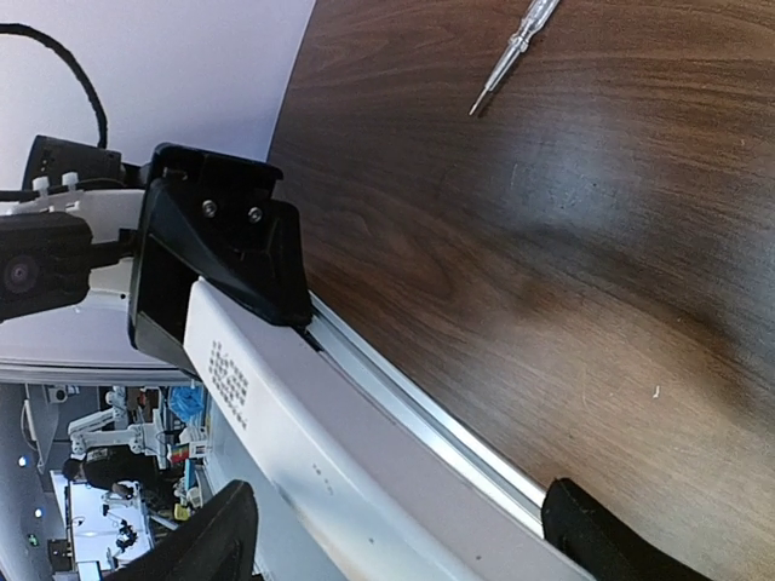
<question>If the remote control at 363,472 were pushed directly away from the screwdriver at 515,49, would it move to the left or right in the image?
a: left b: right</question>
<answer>a: left</answer>
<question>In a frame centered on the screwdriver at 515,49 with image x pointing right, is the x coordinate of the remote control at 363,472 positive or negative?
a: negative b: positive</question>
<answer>a: negative</answer>
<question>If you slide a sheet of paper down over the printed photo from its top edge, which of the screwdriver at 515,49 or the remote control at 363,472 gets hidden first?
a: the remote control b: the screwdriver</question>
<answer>b: the screwdriver</answer>
